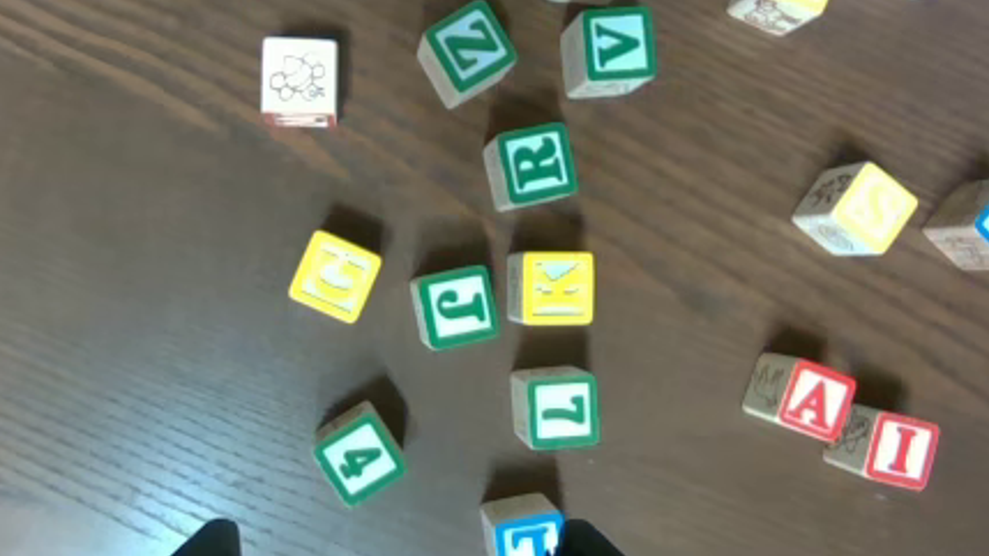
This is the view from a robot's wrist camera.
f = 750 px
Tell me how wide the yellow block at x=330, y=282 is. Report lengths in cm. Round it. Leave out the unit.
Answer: 3
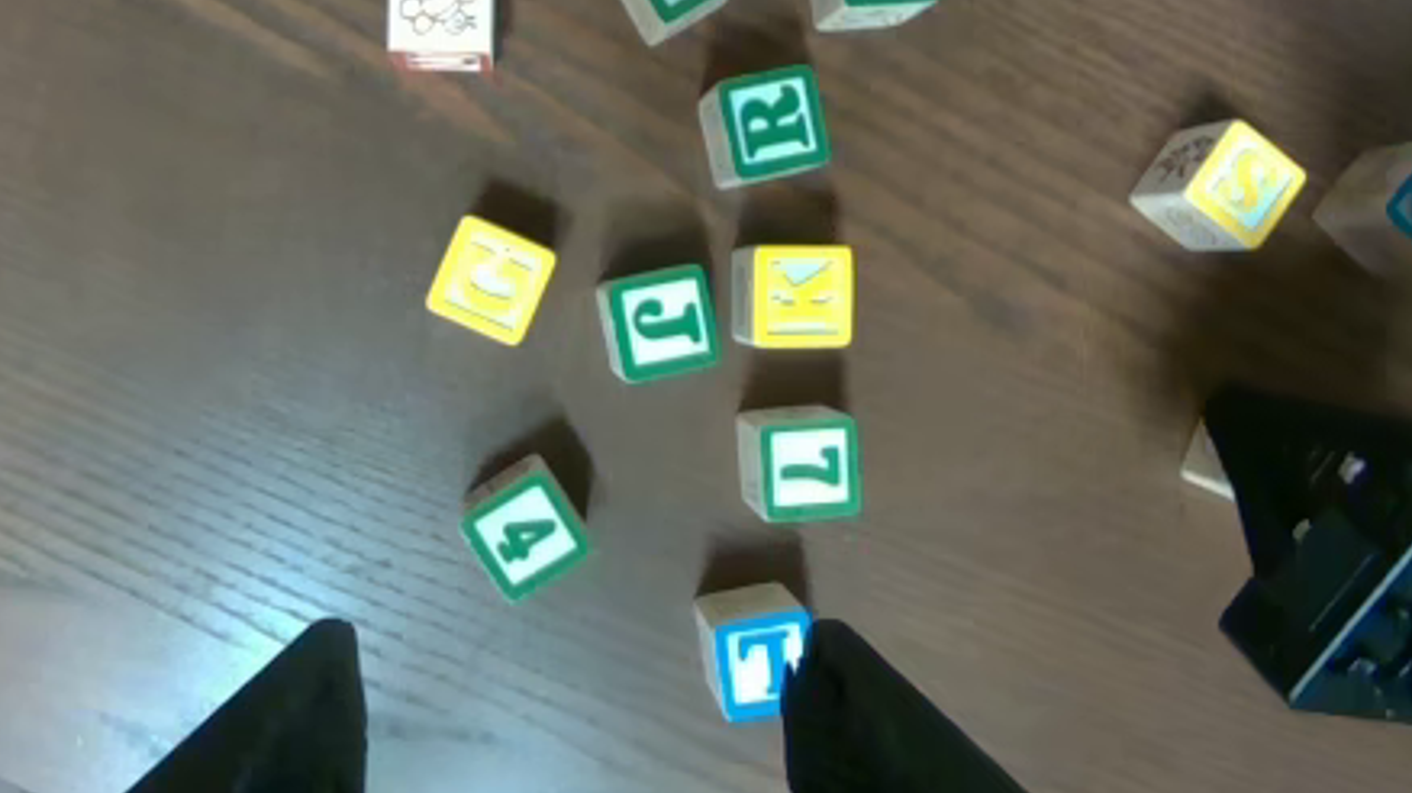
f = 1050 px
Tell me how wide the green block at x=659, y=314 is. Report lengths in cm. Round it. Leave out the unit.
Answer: 3
